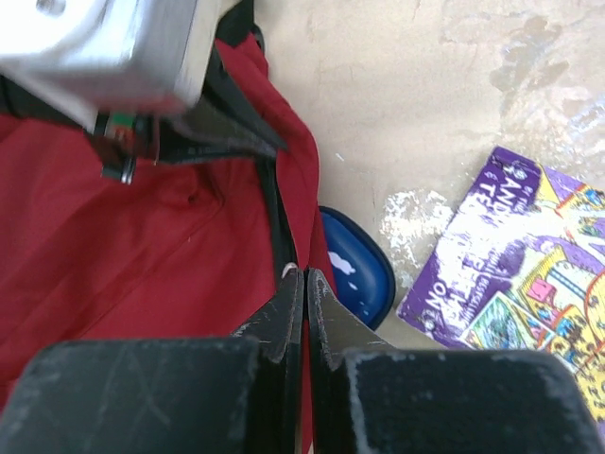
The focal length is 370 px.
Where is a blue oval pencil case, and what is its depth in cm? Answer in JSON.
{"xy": [354, 270], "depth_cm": 24.2}
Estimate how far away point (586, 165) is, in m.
0.24
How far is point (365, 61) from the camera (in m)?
0.29
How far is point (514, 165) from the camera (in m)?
0.23
